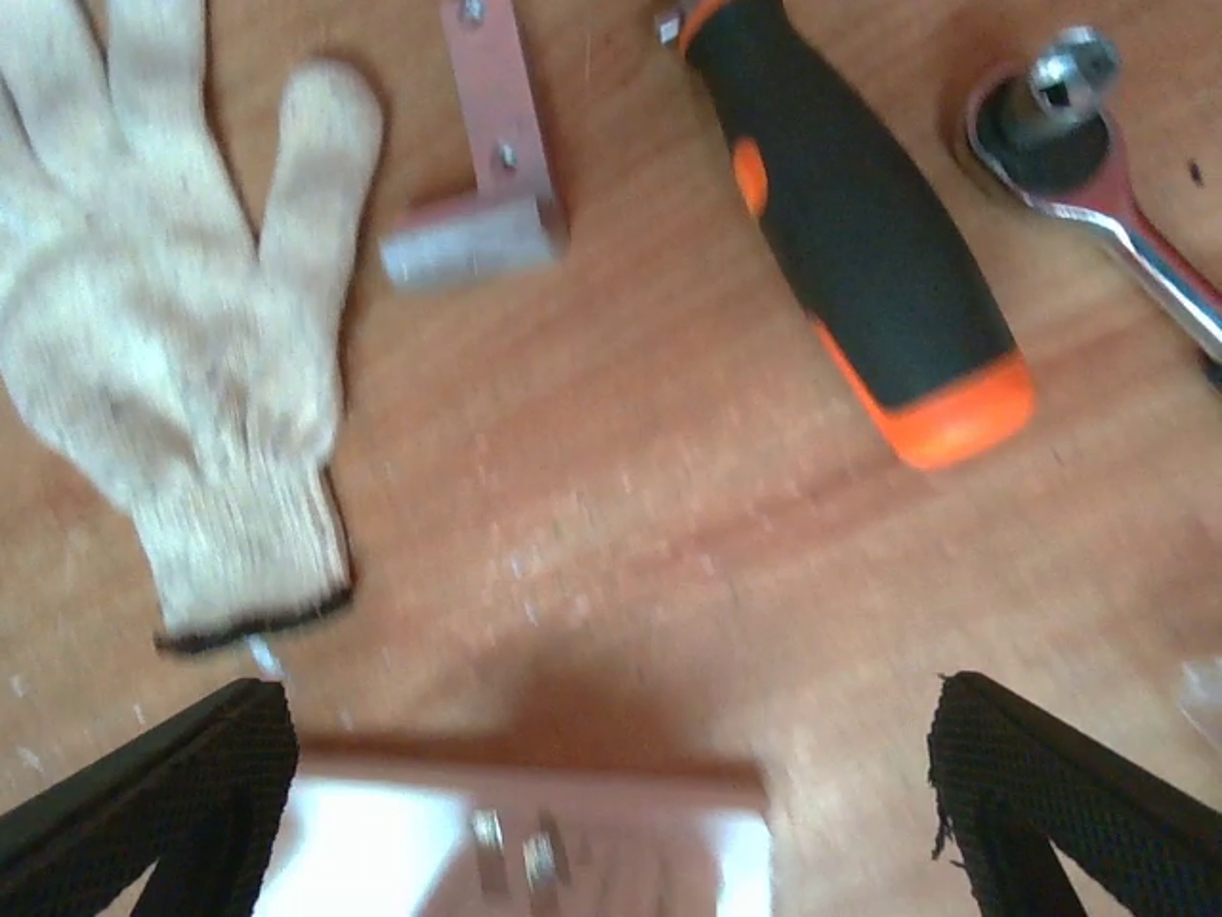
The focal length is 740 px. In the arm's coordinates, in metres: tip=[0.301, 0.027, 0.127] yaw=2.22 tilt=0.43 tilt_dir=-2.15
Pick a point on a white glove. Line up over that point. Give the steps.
White glove: at (167, 342)
Where the gripper would land: (679, 549)
Gap right in the picture ≈ -0.151 m
Gap up in the picture ≈ 0.059 m
Picture right, in the arm's axes = (cos(yaw), sin(yaw)) = (cos(2.22), sin(2.22)) = (-0.605, 0.797)
Picture up, in the arm's axes = (-sin(yaw), cos(yaw)) = (-0.797, -0.605)
Move = gap right × picture right + gap up × picture up = -0.151 × (-0.605, 0.797) + 0.059 × (-0.797, -0.605) = (0.044, -0.156) m
Goal = tip + move = (0.301, 0.027) + (0.044, -0.156) = (0.345, -0.129) m
Distance to move = √(0.044² + (-0.156)²) = 0.162 m
Already lined up (within 0.02 m)? 0.162 ≥ 0.02, so no
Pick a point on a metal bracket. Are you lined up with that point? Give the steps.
Metal bracket: at (506, 228)
Where the gripper would land: (679, 549)
Gap right in the picture ≈ -0.042 m
Gap up in the picture ≈ 0.084 m
Picture right, in the arm's axes = (cos(yaw), sin(yaw)) = (cos(2.22), sin(2.22)) = (-0.605, 0.797)
Picture up, in the arm's axes = (-sin(yaw), cos(yaw)) = (-0.797, -0.605)
Move = gap right × picture right + gap up × picture up = -0.042 × (-0.605, 0.797) + 0.084 × (-0.797, -0.605) = (-0.042, -0.084) m
Goal = tip + move = (0.301, 0.027) + (-0.042, -0.084) = (0.259, -0.057) m
Distance to move = √((-0.042)² + (-0.084)²) = 0.094 m
Lined up (within 0.02 m)? 0.094 ≥ 0.02, so no
